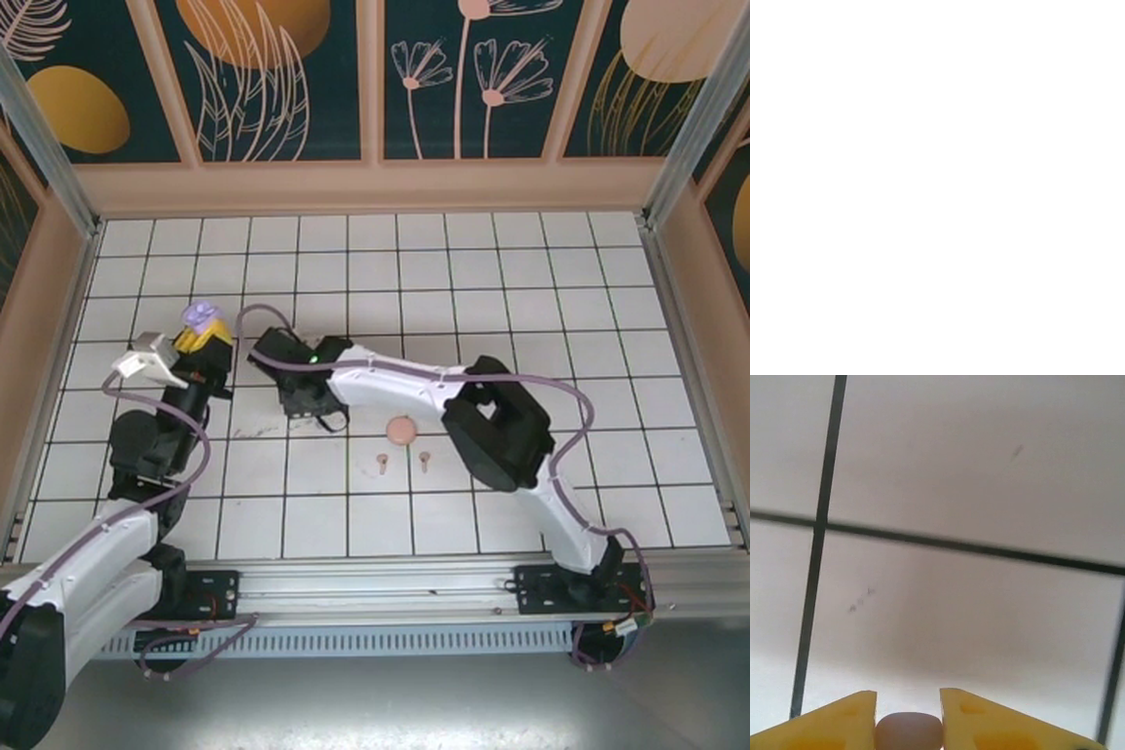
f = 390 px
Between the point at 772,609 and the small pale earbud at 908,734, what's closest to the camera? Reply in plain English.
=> From the camera's viewpoint, the closer of the point at 772,609 and the small pale earbud at 908,734 is the small pale earbud at 908,734.
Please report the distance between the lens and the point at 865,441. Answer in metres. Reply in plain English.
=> The z-distance from the camera to the point at 865,441 is 0.123 m.
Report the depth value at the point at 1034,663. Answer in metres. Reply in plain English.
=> The point at 1034,663 appears at a camera distance of 0.125 m.
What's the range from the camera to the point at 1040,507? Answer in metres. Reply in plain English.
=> From where the picture was taken, the point at 1040,507 is about 0.122 m away.
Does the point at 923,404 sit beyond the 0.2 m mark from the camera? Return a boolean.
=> false
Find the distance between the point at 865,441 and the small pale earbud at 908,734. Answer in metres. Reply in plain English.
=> The distance separating the point at 865,441 and the small pale earbud at 908,734 is roughly 0.088 m.
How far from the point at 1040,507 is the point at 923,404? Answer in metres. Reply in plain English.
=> The distance of the point at 923,404 from the point at 1040,507 is about 0.049 m.
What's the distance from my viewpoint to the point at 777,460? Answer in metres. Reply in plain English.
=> The point at 777,460 has a depth from the camera of 0.124 m.
